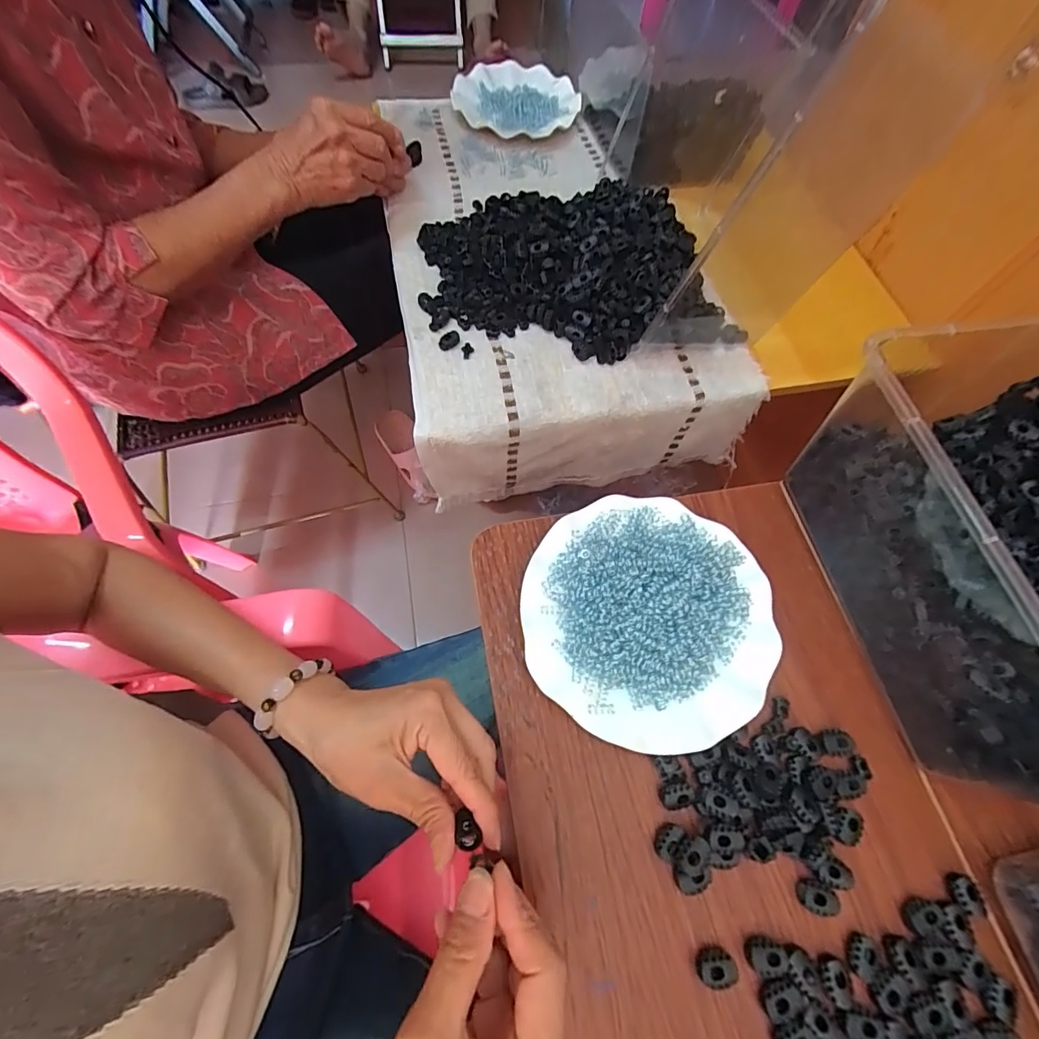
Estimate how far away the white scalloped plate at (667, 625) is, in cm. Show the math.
Edge pixels: (522, 633), (780, 633)
Physical size ≈ 19.4 cm
Size in pixels = 780 − 522 = 258 px
Focal length ≈ 470 px
Depth = focal length × physical size / size in pixels = 470 × 19.4 / 258 = 35.3 cm
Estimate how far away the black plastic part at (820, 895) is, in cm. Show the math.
Edge pixels: (795, 884), (839, 911)
Physical size ≈ 3.2 cm
Size in pixels = √((839 − 795)² + (911 − 884)²) = 52 px
Depth = focal length × physical size / size in pixels = 470 × 3.2 / 52 = 28.9 cm
